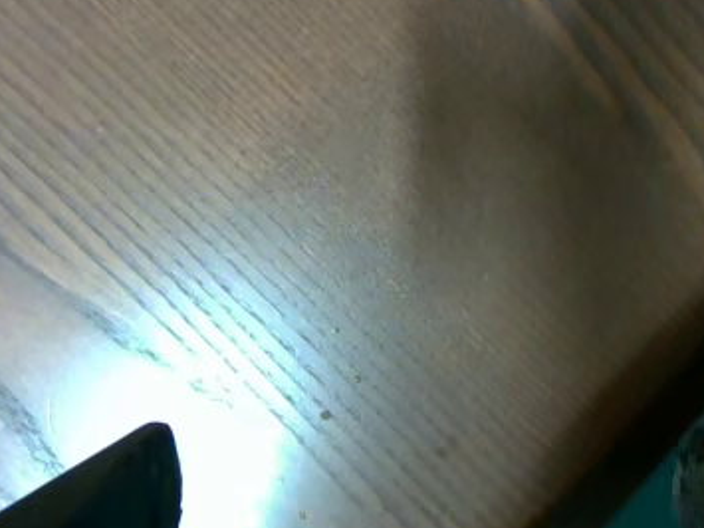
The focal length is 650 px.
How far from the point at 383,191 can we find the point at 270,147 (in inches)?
1.77

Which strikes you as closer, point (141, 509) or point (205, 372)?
point (141, 509)

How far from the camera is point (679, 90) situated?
0.236 m

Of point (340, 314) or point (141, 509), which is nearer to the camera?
point (141, 509)

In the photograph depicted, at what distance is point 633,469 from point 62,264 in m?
0.226

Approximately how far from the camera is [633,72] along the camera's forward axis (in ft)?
0.774

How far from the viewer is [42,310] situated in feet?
0.827

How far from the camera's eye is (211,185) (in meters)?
0.246

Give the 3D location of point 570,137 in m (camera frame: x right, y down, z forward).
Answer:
(0.084, -0.049, 0.239)

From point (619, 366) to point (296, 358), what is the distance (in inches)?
4.99

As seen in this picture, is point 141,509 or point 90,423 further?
point 90,423

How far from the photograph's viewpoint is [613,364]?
247 millimetres

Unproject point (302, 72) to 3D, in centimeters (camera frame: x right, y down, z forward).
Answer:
(-1.8, -7.1, 24.0)

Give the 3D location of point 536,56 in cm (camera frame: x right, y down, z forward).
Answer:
(7.0, -7.9, 23.7)

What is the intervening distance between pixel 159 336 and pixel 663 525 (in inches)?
8.24

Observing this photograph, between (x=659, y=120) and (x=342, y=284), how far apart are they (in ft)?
0.456

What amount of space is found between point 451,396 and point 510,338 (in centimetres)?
3.2

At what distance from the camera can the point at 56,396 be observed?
25.5 centimetres

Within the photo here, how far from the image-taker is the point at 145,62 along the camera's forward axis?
24.2cm

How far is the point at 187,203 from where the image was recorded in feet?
0.809

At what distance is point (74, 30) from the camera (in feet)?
0.792
